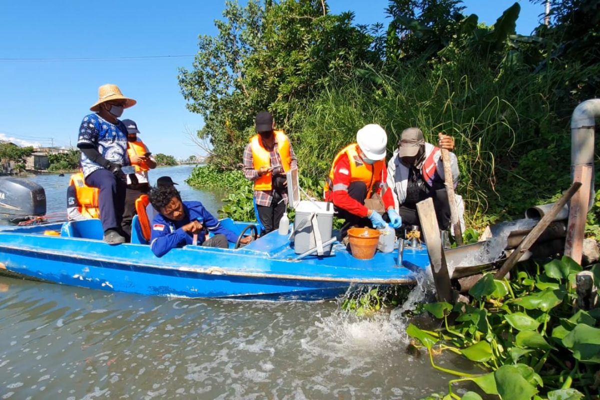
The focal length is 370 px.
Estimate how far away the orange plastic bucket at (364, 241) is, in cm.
344.5
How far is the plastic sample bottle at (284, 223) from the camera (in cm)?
422.3
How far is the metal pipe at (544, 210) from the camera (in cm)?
283.0
